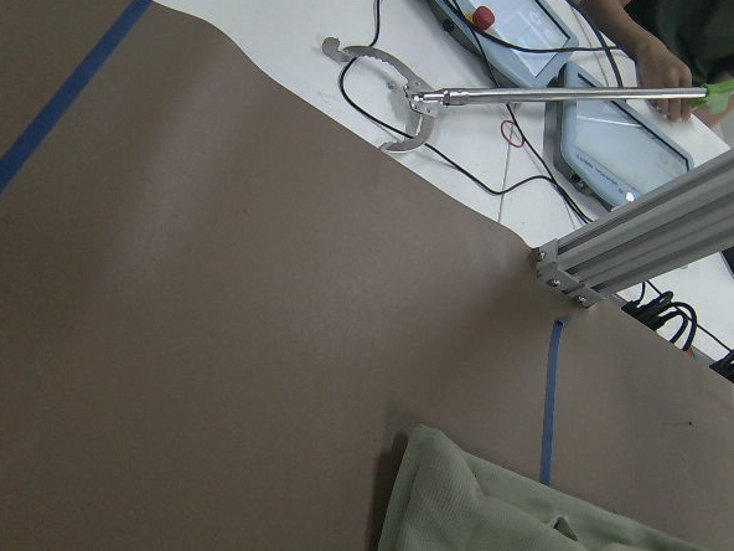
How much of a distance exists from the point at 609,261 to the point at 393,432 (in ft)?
0.751

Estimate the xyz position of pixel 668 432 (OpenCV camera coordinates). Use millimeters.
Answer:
(277, 144, 526)

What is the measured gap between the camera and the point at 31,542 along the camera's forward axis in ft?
0.819

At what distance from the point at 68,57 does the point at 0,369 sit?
0.623ft

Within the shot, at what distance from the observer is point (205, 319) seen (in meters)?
0.330

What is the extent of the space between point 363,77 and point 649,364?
1.386 feet

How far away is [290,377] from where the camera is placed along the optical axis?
13.55 inches

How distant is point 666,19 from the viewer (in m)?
1.290

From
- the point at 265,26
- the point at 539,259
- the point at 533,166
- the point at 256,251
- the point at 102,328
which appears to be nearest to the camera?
the point at 102,328

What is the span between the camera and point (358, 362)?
374mm

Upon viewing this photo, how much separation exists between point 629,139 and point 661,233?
1.784 ft

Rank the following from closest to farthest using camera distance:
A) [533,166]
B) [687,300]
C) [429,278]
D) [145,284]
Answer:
[145,284], [429,278], [533,166], [687,300]

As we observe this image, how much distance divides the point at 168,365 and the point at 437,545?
19.5 cm

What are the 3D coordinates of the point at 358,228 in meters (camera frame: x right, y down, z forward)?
(-0.006, -0.034, 0.417)

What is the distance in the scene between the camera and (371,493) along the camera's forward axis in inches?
13.52

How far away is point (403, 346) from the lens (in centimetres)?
39.8

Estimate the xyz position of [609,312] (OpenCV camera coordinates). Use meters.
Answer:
(0.229, 0.035, 0.544)

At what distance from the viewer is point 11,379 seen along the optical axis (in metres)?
0.269

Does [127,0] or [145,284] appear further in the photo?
[127,0]

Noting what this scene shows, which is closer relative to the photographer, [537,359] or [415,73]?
[537,359]

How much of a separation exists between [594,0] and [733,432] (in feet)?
3.201

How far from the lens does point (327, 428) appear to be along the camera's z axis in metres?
0.345

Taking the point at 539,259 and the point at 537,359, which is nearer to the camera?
the point at 537,359
